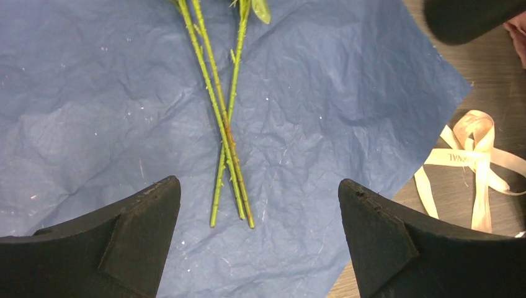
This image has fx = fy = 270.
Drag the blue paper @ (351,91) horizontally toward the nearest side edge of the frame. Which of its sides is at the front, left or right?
right

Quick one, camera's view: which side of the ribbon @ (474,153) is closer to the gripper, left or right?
left

